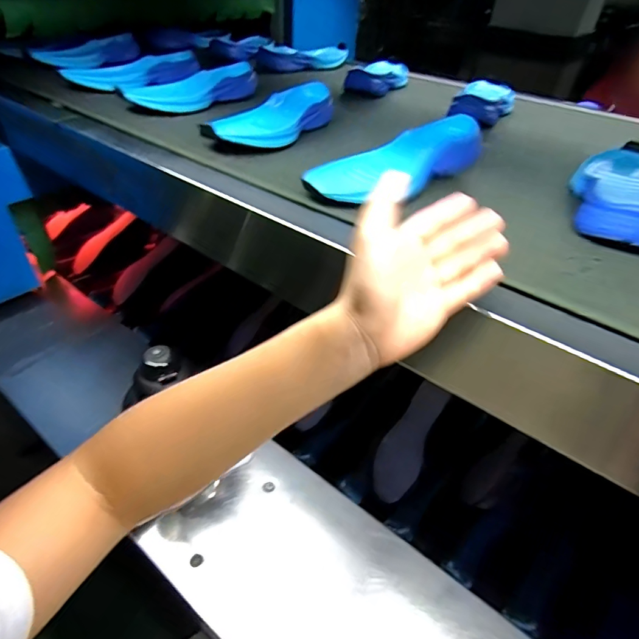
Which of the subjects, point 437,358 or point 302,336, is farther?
point 437,358

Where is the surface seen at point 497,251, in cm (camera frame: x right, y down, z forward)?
(12.6, -4.9, 30.4)

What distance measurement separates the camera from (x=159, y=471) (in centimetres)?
26.7

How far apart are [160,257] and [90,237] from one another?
0.211 m

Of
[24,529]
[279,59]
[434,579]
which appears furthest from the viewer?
[279,59]

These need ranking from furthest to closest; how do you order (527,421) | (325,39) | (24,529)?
(325,39) → (527,421) → (24,529)

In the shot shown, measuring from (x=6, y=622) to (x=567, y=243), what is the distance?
1.629ft

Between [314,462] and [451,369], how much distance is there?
30.9 centimetres

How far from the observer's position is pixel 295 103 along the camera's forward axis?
0.660 metres

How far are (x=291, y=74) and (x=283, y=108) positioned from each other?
35.2 centimetres

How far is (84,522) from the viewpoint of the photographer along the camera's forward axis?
9.64 inches

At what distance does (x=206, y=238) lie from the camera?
1095 millimetres

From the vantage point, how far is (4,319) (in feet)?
2.522

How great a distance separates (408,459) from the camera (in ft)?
2.238

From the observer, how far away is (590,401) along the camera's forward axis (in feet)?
2.332

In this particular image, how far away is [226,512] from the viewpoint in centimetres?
60.2

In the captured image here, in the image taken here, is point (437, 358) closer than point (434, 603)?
No

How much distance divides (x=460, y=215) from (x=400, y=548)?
1.502ft

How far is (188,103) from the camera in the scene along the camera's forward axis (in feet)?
2.227

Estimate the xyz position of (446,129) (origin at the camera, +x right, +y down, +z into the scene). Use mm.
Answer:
(160, -238, 537)

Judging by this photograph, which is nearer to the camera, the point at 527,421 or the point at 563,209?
the point at 563,209

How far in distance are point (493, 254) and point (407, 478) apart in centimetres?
46.7

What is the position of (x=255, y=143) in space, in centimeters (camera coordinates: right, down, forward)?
(-8.3, -22.9, 55.7)
